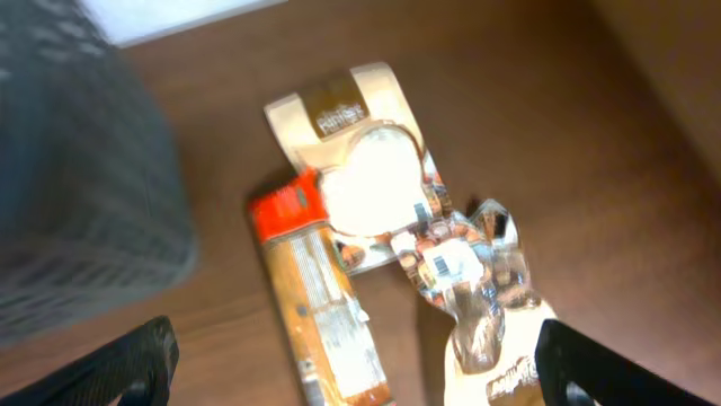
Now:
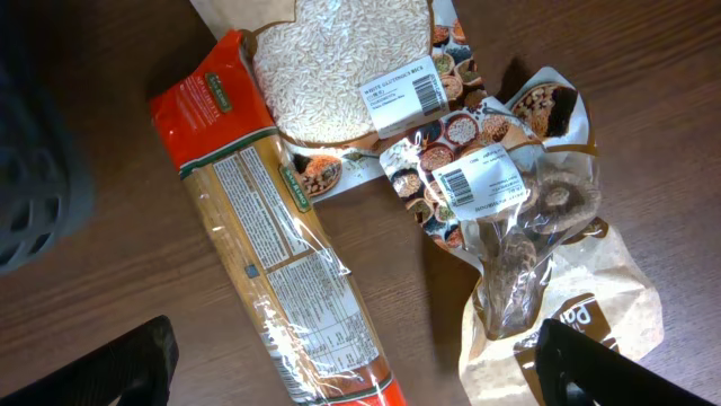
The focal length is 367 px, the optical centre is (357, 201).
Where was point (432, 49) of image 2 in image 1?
[422, 184]
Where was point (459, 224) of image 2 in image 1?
[441, 292]
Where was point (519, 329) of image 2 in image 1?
[486, 367]
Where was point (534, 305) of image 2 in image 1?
[495, 350]
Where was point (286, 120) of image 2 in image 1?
[334, 218]
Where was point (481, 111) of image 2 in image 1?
[452, 219]
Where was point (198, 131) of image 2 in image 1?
[283, 218]
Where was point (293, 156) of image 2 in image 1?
[336, 242]
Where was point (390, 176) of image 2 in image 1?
[398, 256]
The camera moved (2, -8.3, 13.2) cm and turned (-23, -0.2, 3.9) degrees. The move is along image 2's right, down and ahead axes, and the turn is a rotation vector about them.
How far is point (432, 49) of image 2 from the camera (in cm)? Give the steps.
In image 1: (422, 184)
Lens distortion: small
Corrected for the turn = (422, 184) rotated by (23, 0.2, -3.9) degrees = (424, 20)
Shift in y = 20 - 49 = -29 px
Pixels from centre = 20 - 201 = -181 px
Depth = (focal length * move down - pixels from centre * move ahead) / shift = (367 * (-8.3) - (-181) * 13.2) / (-29) = (-3046.1 - (-2389.2)) / (-29) = -656.9 / (-29) = 22.7 cm
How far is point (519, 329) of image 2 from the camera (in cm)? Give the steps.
In image 1: (486, 367)
Lens distortion: small
Corrected for the turn = (486, 367) rotated by (23, 0.2, -3.9) degrees = (482, 202)
Shift in y = 202 - 329 = -127 px
Pixels from centre = 202 - 201 = 1 px
Depth = (focal length * move down - pixels from centre * move ahead) / shift = (367 * (-8.3) - 1 * 13.2) / (-127) = (-3046.1 - 13.2) / (-127) = -3059.3 / (-127) = 24.1 cm
